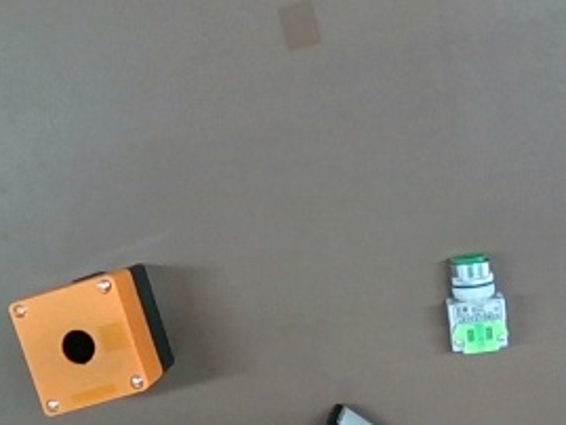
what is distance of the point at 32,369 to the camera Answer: 20.8 in
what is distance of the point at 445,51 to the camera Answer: 21.2 in
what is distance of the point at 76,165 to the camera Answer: 22.8 in
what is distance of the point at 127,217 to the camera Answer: 22.7 in
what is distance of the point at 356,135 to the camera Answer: 21.7 in
